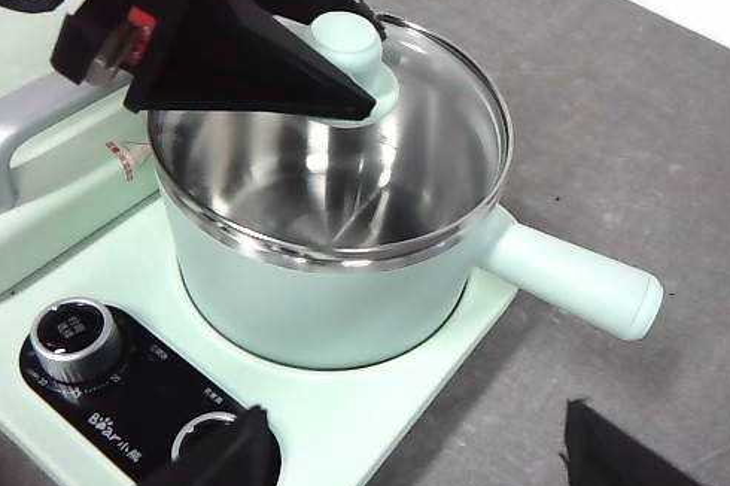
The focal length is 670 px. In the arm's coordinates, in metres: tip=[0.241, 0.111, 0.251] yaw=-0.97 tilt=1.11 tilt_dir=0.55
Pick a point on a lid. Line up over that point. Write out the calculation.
Lid: pixel (419, 105)
Where the gripper would land: below the image
Error right in the image ~ 0.009 m
Error up in the image ~ 0.213 m
Image right, in the arm's axes = (cos(yaw), sin(yaw)) = (cos(-0.97), sin(-0.97)) = (0.565, -0.825)
Image up, in the arm's axes = (-sin(yaw), cos(yaw)) = (0.825, 0.565)
Move = error right * image right + error up * image up = 0.009 * (0.565, -0.825) + 0.213 * (0.825, 0.565) = (0.181, 0.113) m
Goal = tip + move = (0.241, 0.111) + (0.181, 0.113) = (0.422, 0.224) m
Distance to move = sqrt(0.181**2 + 0.113**2) = 0.213 m
Lined up before the move (within 0.02 m)? 0.213 >= 0.02, so no
